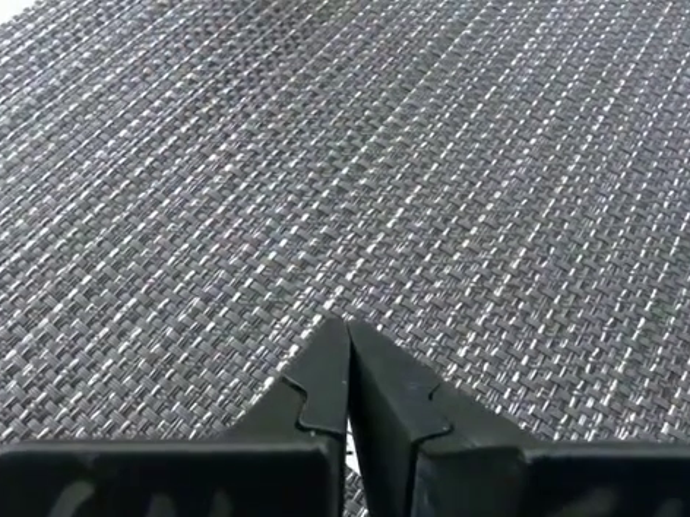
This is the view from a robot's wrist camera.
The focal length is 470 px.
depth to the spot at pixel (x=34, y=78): 6.1 inches
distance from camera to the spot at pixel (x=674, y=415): 4.9 inches
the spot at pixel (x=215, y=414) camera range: 4.6 inches
